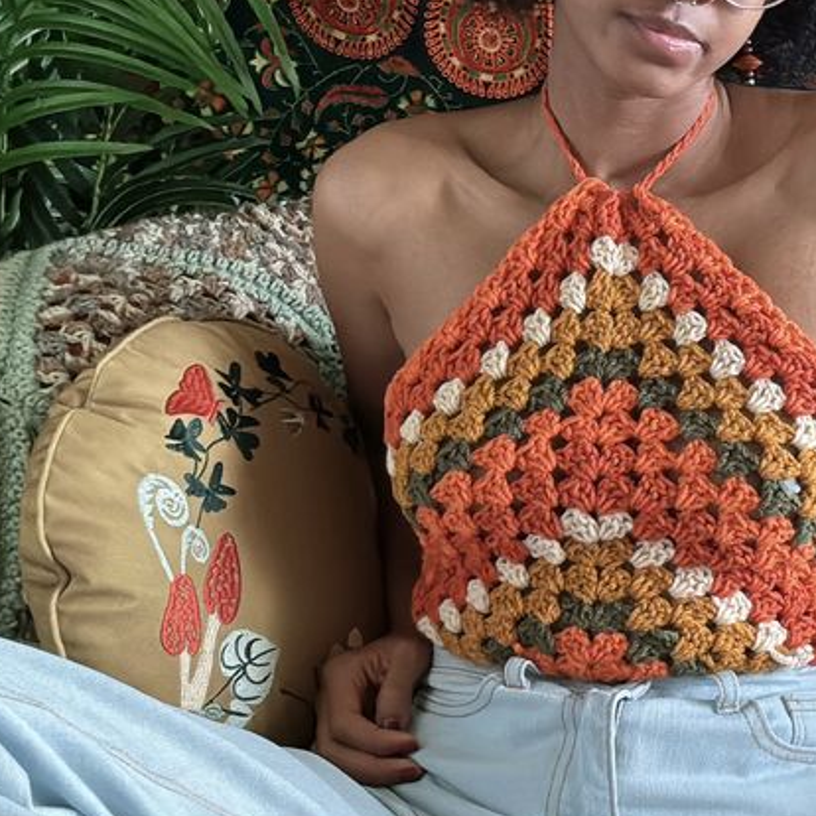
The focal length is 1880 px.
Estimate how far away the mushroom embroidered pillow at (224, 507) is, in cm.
145.2
